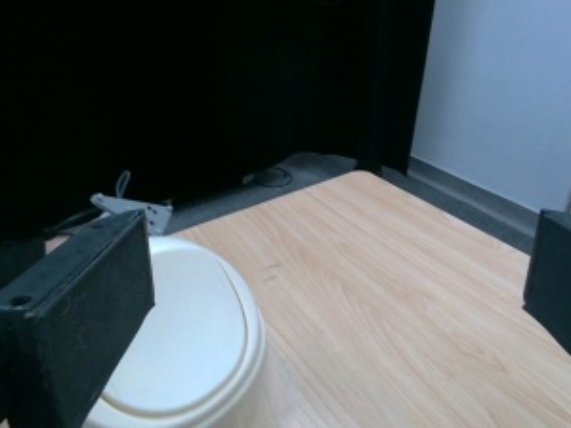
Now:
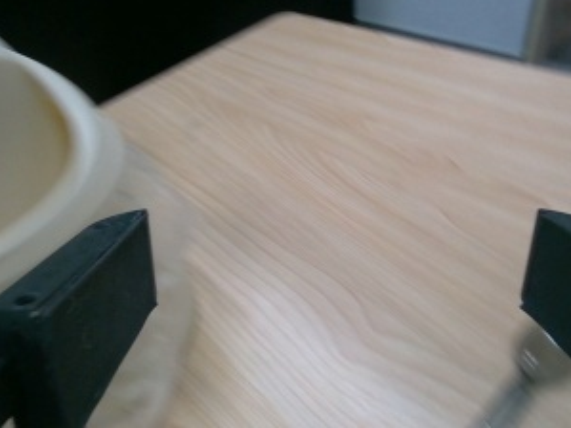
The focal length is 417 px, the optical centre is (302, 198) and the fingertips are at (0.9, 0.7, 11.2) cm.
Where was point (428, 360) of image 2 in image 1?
out of view
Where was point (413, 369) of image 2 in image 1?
out of view
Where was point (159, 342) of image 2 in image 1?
out of view
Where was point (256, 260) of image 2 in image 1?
[324, 420]
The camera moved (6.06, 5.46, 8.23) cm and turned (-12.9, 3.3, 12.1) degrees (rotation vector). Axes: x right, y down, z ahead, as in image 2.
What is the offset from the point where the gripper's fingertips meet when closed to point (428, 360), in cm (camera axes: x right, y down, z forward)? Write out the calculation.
Match in image 1: out of view, so can't triangulate
Estimated depth ≈ 23.5 cm
Right of the camera = (x − centre x) × depth ÷ focal length = (428 − 302) × 23.5 ÷ 417 = 7.1 cm
Down from the camera = (y − centre y) × depth ÷ focal length = (360 − 198) × 23.5 ÷ 417 = 9.1 cm
From the fingertips = (right, down, depth) − fingertips = (7.1, 9.1, 23.5) − (0.9, 0.7, 11.2) = (6.2, 8.4, 12.3) cm
Between the fingers? no
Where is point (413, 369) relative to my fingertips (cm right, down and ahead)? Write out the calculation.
Match in image 1: out of view, so can't triangulate
Estimated depth ≈ 23.2 cm
Right of the camera = (x − centre x) × depth ÷ focal length = (413 − 302) × 23.2 ÷ 417 = 6.2 cm
Down from the camera = (y − centre y) × depth ÷ focal length = (369 − 198) × 23.2 ÷ 417 = 9.5 cm
From the fingertips = (right, down, depth) − fingertips = (6.2, 9.5, 23.2) − (0.9, 0.7, 11.2) = (5.3, 8.8, 12.0) cm
Between the fingers? no
